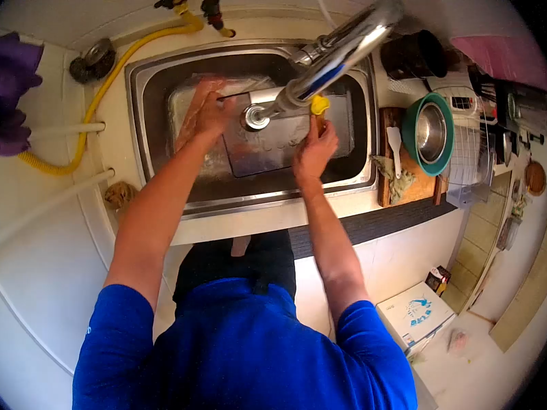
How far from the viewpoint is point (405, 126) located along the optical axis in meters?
0.50

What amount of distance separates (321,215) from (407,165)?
0.38m

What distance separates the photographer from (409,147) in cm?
53.3

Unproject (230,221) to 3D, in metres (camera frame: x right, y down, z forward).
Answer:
(-0.121, 0.047, 0.579)

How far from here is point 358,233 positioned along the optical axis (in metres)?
1.55

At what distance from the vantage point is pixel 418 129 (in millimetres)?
544

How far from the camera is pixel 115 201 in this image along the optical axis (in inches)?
16.74

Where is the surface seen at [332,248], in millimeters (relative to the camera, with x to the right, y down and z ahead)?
(118, 86, 402)

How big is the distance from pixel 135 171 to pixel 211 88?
1.190 feet

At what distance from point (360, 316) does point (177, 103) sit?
0.73 m

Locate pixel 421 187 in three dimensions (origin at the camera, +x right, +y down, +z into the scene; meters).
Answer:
(0.525, -0.058, 0.604)

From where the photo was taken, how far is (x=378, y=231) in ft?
5.18

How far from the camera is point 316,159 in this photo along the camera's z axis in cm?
45.3

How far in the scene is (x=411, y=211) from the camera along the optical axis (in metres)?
1.52

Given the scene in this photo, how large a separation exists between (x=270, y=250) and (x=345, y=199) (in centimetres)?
32.7

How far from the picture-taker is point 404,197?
23.47 inches
